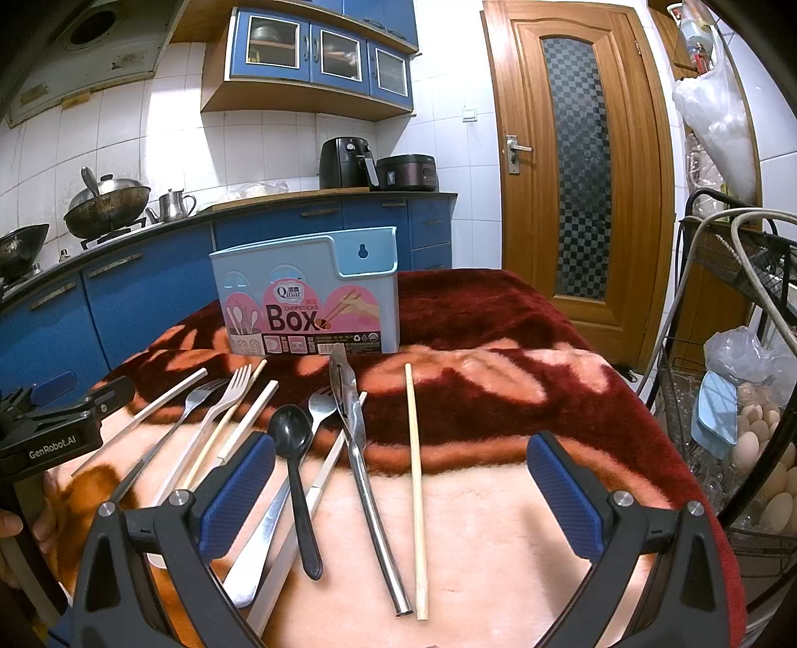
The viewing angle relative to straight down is 68 degrees.
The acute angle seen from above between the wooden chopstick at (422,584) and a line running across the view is 90 degrees.
